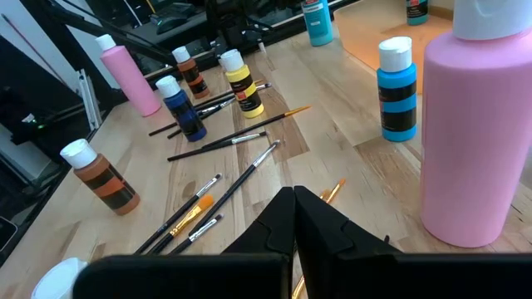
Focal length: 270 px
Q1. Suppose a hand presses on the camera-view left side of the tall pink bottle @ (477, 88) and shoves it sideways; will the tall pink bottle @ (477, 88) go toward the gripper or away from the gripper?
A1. away from the gripper

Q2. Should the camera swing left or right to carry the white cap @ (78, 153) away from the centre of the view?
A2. right

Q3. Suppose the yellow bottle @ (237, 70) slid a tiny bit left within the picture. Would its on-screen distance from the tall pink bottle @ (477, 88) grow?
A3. yes

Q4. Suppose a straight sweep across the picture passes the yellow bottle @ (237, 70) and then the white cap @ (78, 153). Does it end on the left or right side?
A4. left

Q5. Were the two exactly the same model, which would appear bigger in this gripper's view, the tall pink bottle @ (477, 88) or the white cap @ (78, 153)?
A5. the tall pink bottle

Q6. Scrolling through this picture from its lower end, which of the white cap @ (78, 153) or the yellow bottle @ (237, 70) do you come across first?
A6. the white cap

